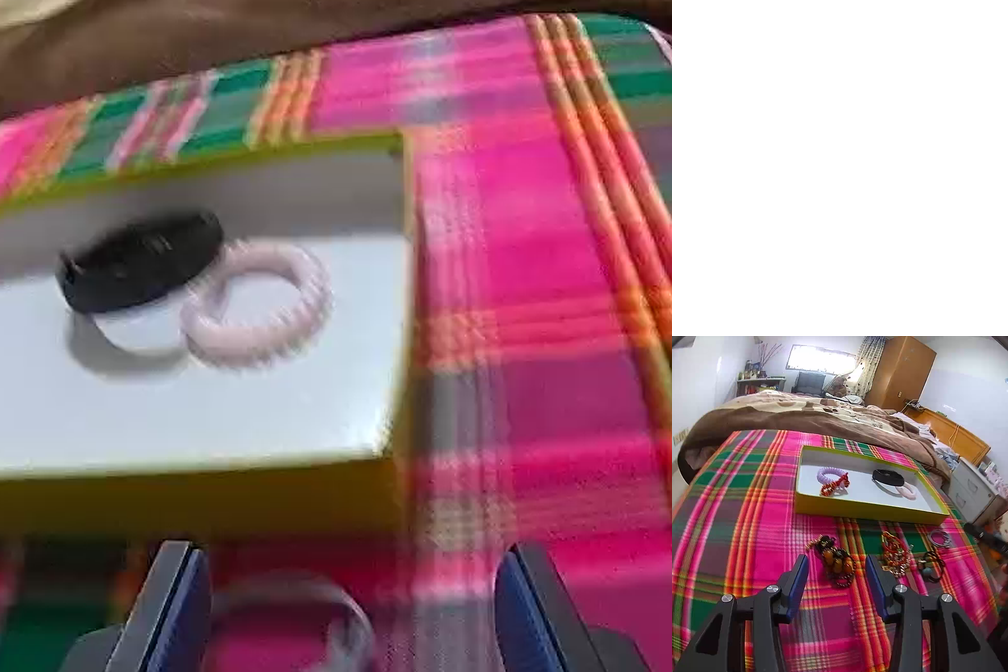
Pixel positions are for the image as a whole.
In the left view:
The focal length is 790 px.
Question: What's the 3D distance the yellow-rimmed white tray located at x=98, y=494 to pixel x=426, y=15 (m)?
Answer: 0.611 metres or so.

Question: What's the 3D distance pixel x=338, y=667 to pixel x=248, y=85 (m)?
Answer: 0.340 metres or so.

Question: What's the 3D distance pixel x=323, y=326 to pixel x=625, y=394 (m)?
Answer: 0.099 metres or so.

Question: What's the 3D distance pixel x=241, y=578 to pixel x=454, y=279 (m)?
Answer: 0.122 metres or so.

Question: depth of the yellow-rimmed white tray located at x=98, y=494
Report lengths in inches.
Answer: That's 7.6 inches.

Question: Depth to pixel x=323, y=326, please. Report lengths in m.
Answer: Around 0.256 metres.

